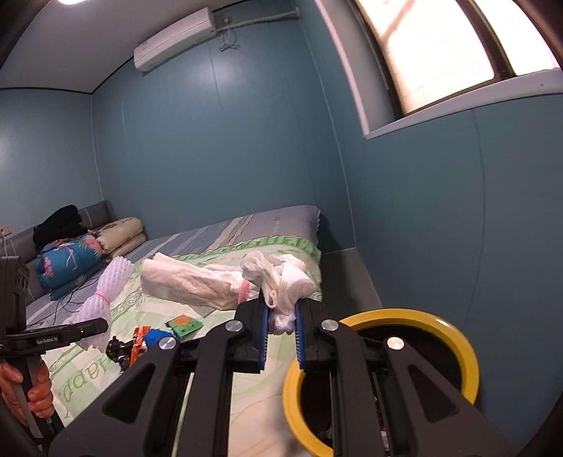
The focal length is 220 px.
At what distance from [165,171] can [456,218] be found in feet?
7.104

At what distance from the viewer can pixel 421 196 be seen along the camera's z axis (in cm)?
44.0

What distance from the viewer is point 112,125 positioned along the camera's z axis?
172.8cm

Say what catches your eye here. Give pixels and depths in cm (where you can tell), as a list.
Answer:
- crumpled white tissue [282, 281]: 10.7 cm
- folded pale bag [187, 281]: 12.3 cm
- yellow-rimmed bin [454, 334]

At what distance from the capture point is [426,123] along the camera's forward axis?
320mm

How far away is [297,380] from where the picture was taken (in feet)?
0.802

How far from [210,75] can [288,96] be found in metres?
0.757

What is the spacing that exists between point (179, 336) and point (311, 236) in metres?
0.856

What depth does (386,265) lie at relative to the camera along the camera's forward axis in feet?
2.884

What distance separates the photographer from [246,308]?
0.307 feet

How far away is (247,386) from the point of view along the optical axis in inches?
10.47

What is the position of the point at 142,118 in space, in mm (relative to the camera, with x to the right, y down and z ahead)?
(-1424, -1138, 1685)

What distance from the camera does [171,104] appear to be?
5.322 ft

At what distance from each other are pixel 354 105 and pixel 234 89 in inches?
47.43

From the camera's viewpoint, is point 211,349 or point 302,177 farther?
point 302,177

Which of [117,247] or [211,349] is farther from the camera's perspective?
[117,247]

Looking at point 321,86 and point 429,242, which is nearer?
point 429,242

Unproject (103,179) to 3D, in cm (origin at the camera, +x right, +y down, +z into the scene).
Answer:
(-216.6, -60.5, 194.4)
